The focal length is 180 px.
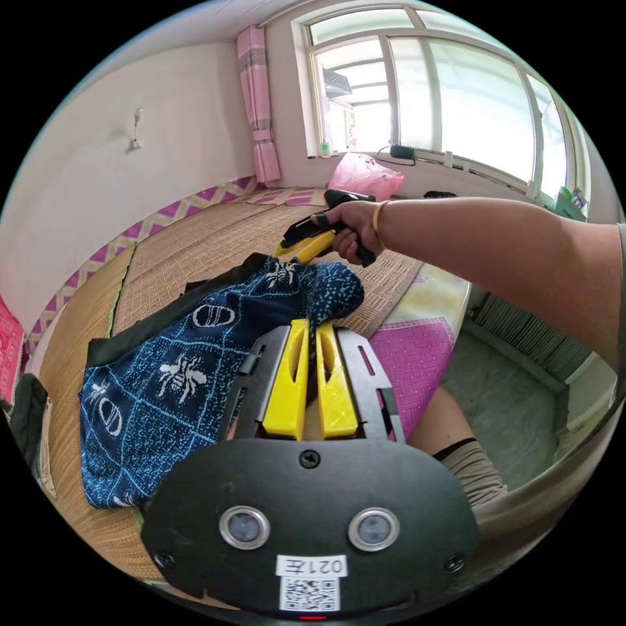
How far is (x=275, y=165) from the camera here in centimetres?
154.6

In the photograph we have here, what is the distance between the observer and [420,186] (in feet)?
3.04

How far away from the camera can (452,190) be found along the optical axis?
80.0 cm

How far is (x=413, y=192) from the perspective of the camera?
0.98 metres

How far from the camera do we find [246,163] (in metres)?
1.68

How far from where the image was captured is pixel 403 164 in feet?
3.07
